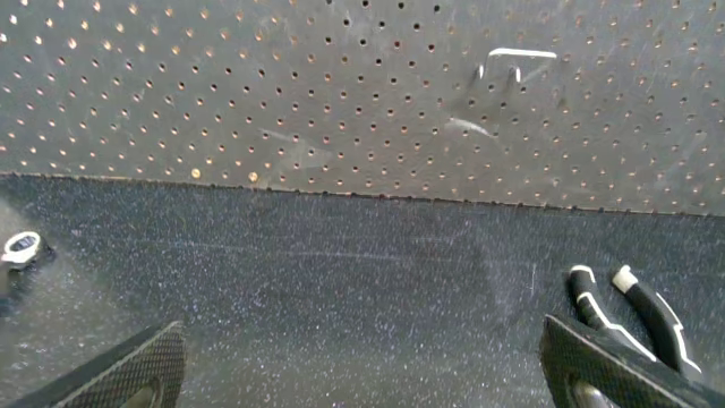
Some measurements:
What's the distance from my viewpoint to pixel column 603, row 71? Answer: 28.2 centimeters
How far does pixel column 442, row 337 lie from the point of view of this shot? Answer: 23.4 centimeters
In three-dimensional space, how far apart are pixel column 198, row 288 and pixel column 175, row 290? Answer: 1.6 centimeters
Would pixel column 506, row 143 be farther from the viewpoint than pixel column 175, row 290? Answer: yes
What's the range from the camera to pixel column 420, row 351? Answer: 22.6 centimeters
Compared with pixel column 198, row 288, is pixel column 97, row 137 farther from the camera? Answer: yes
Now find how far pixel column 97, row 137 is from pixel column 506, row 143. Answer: 35.2 centimeters
